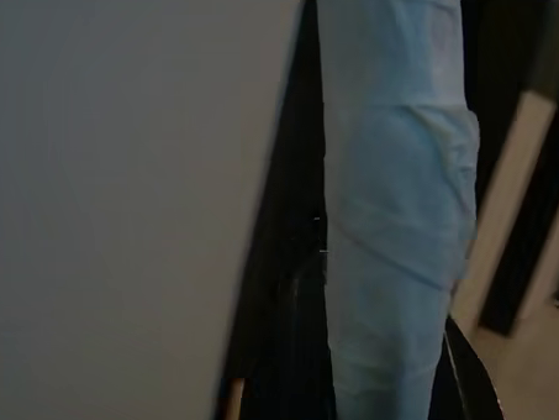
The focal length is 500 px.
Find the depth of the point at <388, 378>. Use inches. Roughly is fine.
about 2 in

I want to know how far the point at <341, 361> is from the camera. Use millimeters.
about 60 mm

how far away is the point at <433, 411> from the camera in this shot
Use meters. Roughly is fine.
about 0.06 m

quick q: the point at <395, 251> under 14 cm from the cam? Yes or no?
yes

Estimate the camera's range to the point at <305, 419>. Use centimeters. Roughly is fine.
about 6 cm

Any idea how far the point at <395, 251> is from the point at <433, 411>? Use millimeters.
about 24 mm

